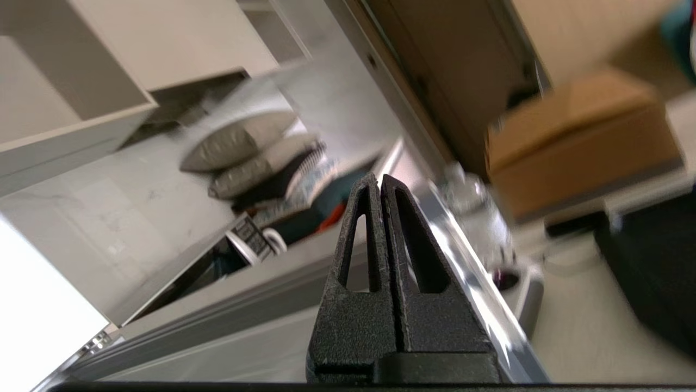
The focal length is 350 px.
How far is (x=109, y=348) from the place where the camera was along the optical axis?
0.531m

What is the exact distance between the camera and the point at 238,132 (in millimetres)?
1700

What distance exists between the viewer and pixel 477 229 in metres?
0.679
